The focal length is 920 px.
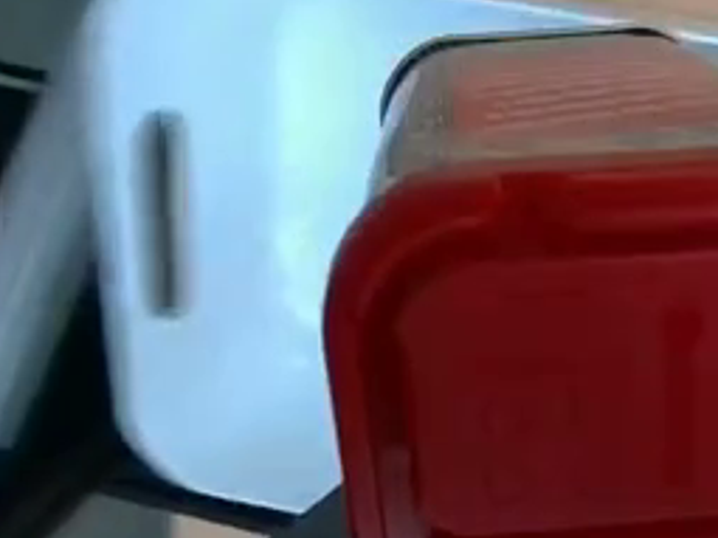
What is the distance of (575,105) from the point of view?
80 millimetres

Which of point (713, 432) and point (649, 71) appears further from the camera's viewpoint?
point (649, 71)

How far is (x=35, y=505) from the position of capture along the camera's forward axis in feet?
0.847

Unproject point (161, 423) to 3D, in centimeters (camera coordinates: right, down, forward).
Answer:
(-5.0, 4.1, 25.4)

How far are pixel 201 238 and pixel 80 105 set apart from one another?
0.171 ft

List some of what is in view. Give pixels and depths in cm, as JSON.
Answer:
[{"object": "red tin", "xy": [663, 474], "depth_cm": 6.2}, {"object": "white bin", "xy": [206, 235], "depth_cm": 26.3}]

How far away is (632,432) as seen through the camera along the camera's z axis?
6.1 centimetres

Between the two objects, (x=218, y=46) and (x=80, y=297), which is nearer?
(x=218, y=46)

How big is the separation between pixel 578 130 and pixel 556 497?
28 mm

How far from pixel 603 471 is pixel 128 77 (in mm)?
181

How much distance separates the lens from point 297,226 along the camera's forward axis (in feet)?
0.994

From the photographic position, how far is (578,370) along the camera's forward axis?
59 millimetres

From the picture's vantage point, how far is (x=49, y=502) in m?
0.261

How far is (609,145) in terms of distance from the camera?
6.4 cm

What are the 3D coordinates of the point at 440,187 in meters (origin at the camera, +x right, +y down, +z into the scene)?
(0.005, -0.005, 0.059)

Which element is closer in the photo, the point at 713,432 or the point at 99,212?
the point at 713,432

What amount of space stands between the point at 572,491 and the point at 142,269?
191 mm

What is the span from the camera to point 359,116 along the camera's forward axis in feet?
0.925
